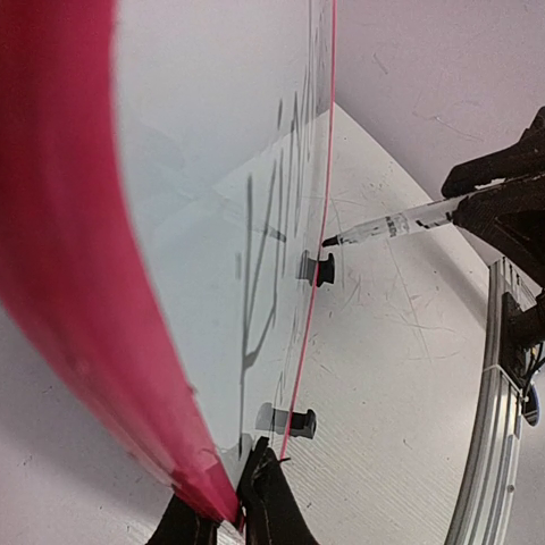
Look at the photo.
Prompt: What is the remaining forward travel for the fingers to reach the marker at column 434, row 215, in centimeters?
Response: 7.5 centimeters

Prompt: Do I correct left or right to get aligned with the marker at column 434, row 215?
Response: right

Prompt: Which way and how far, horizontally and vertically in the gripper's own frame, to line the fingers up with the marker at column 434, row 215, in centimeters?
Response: right 8.0 centimeters and up 4.4 centimeters

